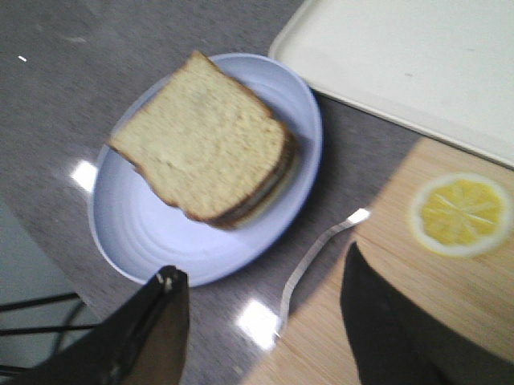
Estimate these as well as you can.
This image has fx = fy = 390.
<question>If the round pale blue plate located at x=141, y=234 is the target, which direction of camera turn would correct the aim, left or right?
(a) left
(b) right</question>
<answer>(a)</answer>
<question>Does moving the wooden cutting board located at x=468, y=293 to the image centre require increasing its x-coordinate?
(a) no
(b) yes</question>
<answer>(a)</answer>
<question>A hand reaching in from which edge of the photo is less likely to knock the round pale blue plate located at x=141, y=234, right or left?
(a) left
(b) right</question>
<answer>(b)</answer>
